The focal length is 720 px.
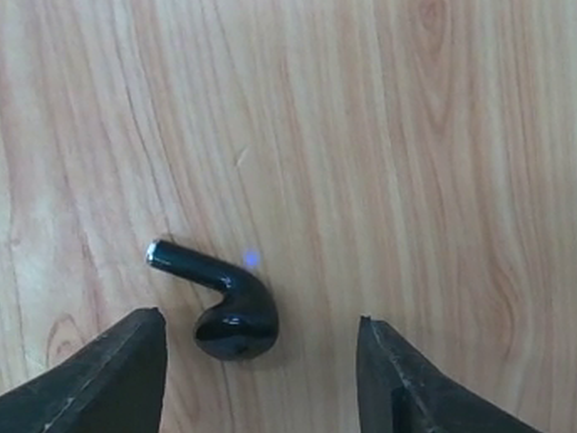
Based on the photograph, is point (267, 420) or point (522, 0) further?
point (267, 420)

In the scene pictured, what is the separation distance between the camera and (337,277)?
151mm

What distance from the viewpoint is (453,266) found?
0.489 feet

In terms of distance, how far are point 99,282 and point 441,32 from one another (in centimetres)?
8.8

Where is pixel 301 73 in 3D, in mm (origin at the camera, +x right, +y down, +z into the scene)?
(3, -28, 144)

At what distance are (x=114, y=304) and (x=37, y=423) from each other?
0.222ft

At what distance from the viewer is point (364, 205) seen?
148 mm

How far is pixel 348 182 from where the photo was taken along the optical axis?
14.7cm

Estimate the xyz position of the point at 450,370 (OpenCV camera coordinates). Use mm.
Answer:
(35, 33, 153)

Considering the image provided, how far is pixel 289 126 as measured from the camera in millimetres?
146

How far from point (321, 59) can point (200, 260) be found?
0.048m

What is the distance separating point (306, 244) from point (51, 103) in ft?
0.197

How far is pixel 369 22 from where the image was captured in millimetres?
141

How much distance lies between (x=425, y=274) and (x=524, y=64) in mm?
46

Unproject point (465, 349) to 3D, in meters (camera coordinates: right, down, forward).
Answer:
(0.038, 0.028, 0.152)

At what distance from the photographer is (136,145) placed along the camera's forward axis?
0.149 m

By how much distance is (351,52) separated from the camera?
0.467 feet

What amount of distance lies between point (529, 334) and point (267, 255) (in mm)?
58

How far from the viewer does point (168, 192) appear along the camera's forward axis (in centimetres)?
15.0
